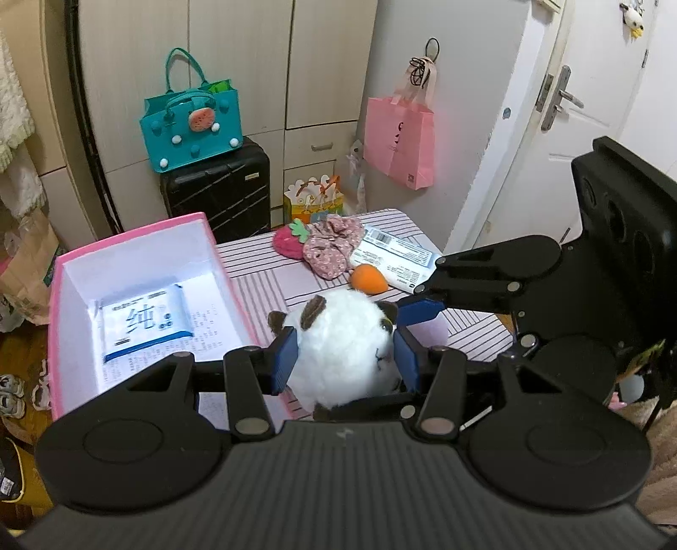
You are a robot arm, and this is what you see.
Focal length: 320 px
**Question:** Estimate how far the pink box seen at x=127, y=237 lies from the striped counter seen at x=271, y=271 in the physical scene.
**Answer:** 21.1 centimeters

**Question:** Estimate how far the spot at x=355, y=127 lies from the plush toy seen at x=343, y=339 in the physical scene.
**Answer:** 132.0 centimeters

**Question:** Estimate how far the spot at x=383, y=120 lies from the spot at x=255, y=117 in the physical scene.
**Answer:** 46.4 centimeters

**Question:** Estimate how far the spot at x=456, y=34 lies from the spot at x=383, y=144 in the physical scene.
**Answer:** 48.2 centimeters

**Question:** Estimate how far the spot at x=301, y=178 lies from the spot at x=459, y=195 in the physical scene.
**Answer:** 72.0 centimeters

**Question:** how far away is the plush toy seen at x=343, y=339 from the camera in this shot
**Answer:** 15.2 centimeters

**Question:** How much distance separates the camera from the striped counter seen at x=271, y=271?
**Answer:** 45.3 centimeters

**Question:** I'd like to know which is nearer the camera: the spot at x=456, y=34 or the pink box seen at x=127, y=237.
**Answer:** the pink box seen at x=127, y=237

